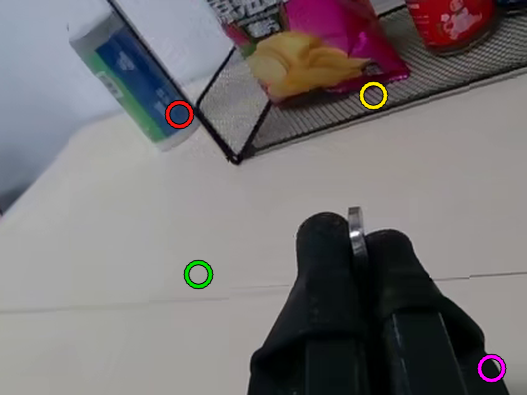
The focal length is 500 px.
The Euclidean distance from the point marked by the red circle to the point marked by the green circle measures 25.6 centimetres.
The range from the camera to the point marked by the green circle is 35.7 centimetres.
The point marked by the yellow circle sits 39.5 centimetres from the camera.
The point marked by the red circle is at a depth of 56.1 centimetres.
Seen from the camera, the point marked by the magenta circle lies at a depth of 6.3 centimetres.
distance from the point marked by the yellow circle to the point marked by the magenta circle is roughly 35.3 centimetres
